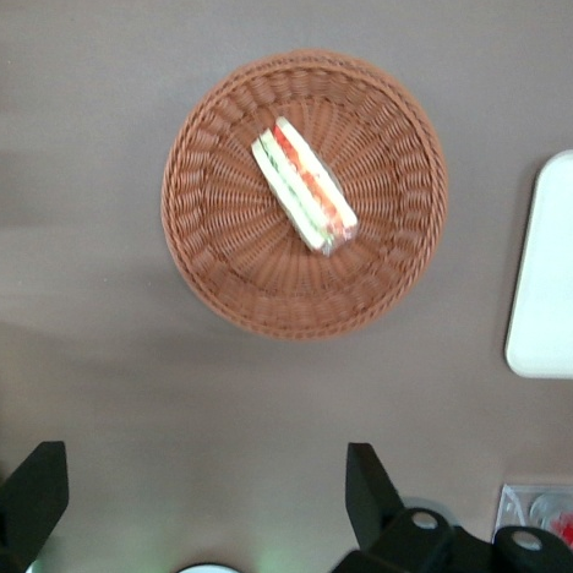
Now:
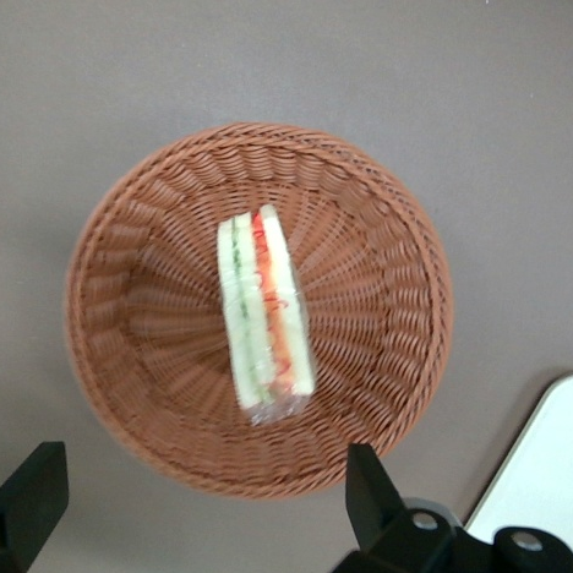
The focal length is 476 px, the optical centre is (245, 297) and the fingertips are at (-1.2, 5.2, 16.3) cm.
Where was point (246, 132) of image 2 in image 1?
[247, 71]
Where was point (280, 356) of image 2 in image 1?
[327, 207]
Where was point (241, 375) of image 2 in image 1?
[306, 230]
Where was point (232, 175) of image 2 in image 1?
[246, 109]
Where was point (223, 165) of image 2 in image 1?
[239, 103]
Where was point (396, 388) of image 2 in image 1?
[418, 216]
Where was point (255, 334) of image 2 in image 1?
[305, 202]
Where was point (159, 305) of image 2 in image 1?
[229, 223]
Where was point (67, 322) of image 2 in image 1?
[175, 252]
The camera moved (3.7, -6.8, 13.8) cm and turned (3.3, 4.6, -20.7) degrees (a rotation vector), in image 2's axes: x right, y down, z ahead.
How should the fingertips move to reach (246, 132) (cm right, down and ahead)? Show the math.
Same point in image 1: (247, 71)
Lens distortion: small
Corrected for the turn = (247, 71) rotated by (-3.3, -4.6, 20.7) degrees = (283, 112)
Parallax in x = 283 - 246 = 37 px
Pixels from centre = 283 - 245 = 38 px
Depth = (focal length · move right - pixels from centre · move ahead) / parallax = (476 · 3.7 - 38 · 13.8) / 37 = (1761.2 - 524.4) / 37 = 1236.8 / 37 = 33.4 cm
Right of the camera = (x - centre x) · depth / focal length = (246 - 245) · 33.4 / 476 = 0.1 cm
Down from the camera = (y - centre y) · depth / focal length = (132 - 297) · 33.4 / 476 = -11.6 cm
From the fingertips = (right, down, depth) - fingertips = (0.1, -11.6, 33.4) - (-1.2, 5.2, 16.3) = (1.3, -16.8, 17.1) cm
Between the fingers? no
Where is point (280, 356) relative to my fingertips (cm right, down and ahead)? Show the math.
Same point in image 1: (327, 207)
Lens distortion: small
Corrected for the turn = (327, 207) rotated by (-3.3, -4.6, 20.7) degrees = (309, 263)
Parallax in y = 263 - 356 = -93 px
Pixels from centre = 263 - 297 = -34 px
Depth = (focal length · move down - pixels from centre · move ahead) / parallax = (476 · (-6.8) - (-34) · 13.8) / (-93) = (-3236.8 - (-469.2)) / (-93) = -2767.6 / (-93) = 29.8 cm
Right of the camera = (x - centre x) · depth / focal length = (280 - 245) · 29.8 / 476 = 2.2 cm
Down from the camera = (y - centre y) · depth / focal length = (356 - 297) · 29.8 / 476 = 3.7 cm
From the fingertips = (right, down, depth) - fingertips = (2.2, 3.7, 29.8) - (-1.2, 5.2, 16.3) = (3.4, -1.5, 13.5) cm
Between the fingers? no
